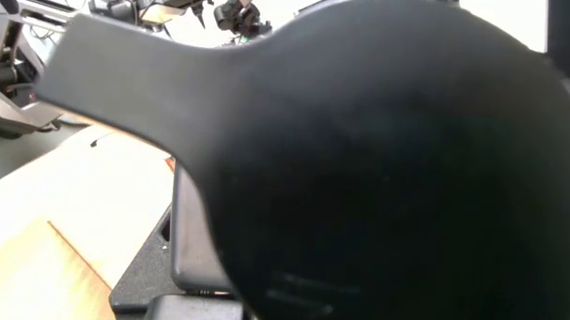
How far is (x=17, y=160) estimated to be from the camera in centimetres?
129.7

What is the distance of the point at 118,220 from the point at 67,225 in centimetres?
9.5

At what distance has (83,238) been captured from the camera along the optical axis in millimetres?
583

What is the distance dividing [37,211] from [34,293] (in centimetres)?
13.9

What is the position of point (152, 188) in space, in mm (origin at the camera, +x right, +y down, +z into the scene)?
(-244, 52, 562)

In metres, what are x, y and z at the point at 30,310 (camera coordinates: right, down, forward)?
(-0.384, 0.227, 0.455)

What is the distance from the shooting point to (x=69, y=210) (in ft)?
1.839

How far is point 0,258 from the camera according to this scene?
0.444 metres

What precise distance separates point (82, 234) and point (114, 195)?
107 millimetres

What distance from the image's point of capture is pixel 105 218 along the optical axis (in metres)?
0.574

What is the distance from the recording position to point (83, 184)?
1.796 feet

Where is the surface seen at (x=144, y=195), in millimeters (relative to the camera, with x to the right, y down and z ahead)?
(-262, 66, 567)

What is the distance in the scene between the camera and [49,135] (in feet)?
5.012

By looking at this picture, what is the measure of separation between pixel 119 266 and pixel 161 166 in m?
0.240

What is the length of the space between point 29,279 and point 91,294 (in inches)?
4.91

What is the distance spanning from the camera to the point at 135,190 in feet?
1.843

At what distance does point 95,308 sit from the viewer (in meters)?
0.569
